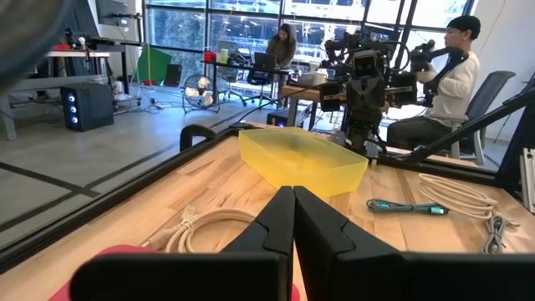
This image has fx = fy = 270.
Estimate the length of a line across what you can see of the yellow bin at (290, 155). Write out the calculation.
True size ≈ 28.4 cm
Opposite edges: (240, 148), (363, 173)
Size in pixels = √((363 − 240)² + (173 − 148)²) = 126 px
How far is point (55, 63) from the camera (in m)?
3.255
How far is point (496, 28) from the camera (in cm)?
340.6
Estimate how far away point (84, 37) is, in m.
3.412
